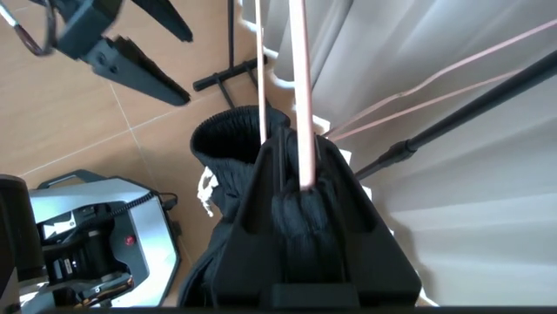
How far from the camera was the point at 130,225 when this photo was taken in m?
0.95

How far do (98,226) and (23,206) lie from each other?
563mm

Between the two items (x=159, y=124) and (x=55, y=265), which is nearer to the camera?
(x=55, y=265)

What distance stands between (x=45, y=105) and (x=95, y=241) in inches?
27.13

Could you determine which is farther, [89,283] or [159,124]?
[159,124]

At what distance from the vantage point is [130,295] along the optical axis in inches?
35.25

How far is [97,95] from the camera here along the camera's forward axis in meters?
1.24

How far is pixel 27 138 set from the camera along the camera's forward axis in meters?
1.15

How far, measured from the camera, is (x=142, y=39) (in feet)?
4.37

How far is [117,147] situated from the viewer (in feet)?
3.91

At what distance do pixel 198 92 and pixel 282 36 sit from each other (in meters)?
0.45

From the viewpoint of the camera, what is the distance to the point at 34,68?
4.027ft

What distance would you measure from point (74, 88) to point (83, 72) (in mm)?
82

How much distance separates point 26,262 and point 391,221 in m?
1.16

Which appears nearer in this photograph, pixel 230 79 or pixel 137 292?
pixel 137 292

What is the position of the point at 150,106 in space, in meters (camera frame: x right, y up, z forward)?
(-0.557, 0.228, 1.254)

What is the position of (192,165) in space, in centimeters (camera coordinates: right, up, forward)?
(-35.7, -3.1, 121.3)

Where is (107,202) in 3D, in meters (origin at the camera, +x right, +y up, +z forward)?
(-0.566, -0.150, 0.942)

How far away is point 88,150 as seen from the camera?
1.17 meters

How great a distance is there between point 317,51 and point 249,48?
1.589 ft

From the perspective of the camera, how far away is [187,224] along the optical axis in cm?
115.0
